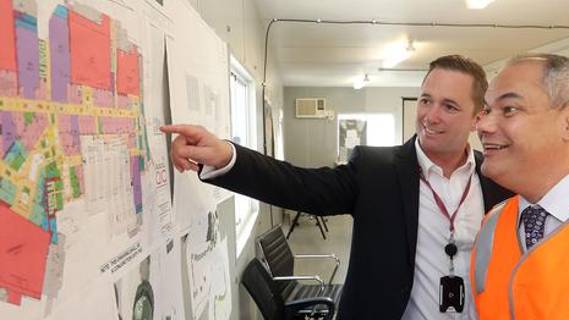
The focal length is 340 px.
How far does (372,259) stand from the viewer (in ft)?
3.86

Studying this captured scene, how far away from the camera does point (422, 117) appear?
4.19ft

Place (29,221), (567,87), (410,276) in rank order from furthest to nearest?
(410,276), (567,87), (29,221)

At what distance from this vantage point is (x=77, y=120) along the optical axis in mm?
482

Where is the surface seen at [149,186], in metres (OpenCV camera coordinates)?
(-0.26, 0.05, 0.69)

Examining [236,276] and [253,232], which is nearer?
[236,276]

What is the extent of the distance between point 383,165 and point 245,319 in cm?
151

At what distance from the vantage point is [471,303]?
1.10 meters

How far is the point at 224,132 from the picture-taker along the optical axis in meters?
1.22

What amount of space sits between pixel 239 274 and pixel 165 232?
4.36ft

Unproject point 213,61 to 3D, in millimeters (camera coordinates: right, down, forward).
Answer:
(-229, -328, 1127)

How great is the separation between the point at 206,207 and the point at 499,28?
413 cm

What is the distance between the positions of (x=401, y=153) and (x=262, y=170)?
1.96 ft

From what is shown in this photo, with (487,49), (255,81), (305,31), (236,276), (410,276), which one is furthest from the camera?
(487,49)

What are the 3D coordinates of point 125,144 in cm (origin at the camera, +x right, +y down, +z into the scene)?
(-27, -3, 60)

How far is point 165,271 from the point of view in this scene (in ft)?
2.48

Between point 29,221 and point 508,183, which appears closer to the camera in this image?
point 29,221

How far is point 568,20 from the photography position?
3296 millimetres

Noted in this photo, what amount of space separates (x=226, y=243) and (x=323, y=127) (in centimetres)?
726

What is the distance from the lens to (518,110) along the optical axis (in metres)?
0.83

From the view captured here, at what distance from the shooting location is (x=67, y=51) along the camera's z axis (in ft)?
1.51

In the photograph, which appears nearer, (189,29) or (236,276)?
(189,29)

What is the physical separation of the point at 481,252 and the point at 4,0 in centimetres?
116
